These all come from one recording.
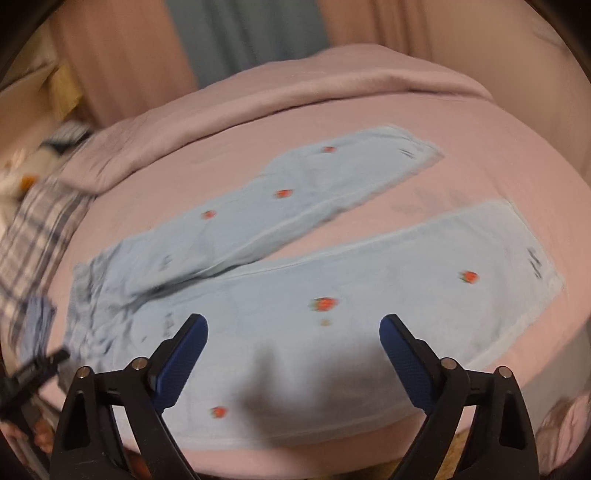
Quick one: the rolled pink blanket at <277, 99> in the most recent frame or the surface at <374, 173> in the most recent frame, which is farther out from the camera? the rolled pink blanket at <277, 99> in the most recent frame
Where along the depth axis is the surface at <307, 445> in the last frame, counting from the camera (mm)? 137 mm
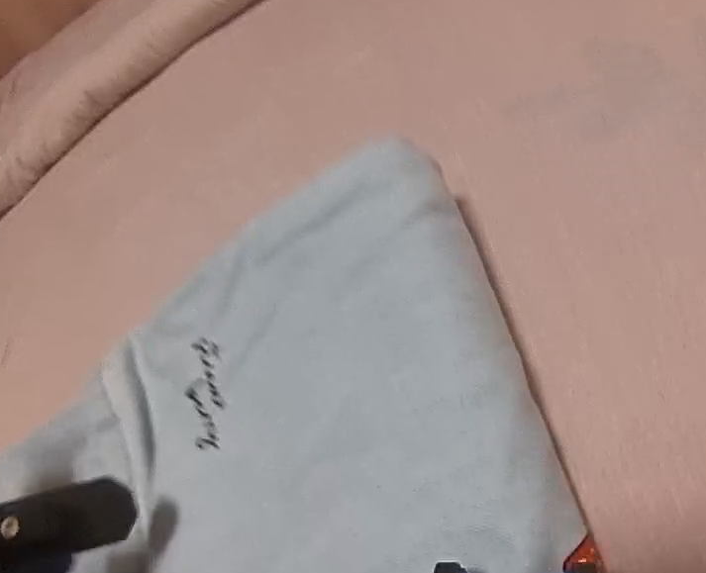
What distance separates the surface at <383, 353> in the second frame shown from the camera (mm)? 156 mm
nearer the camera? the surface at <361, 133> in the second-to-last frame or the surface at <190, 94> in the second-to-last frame the surface at <361, 133> in the second-to-last frame
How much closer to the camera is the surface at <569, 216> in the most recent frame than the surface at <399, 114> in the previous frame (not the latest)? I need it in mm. 247 mm
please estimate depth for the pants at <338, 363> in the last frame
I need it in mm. 163 mm
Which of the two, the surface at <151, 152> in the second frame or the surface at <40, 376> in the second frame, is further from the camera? the surface at <151, 152> in the second frame
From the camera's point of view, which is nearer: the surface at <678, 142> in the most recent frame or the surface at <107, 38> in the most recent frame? the surface at <678, 142> in the most recent frame
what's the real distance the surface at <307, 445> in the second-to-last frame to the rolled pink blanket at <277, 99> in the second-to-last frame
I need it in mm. 700 mm
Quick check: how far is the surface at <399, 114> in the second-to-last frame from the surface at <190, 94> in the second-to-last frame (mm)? 1084 mm
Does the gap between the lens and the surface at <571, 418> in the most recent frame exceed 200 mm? no
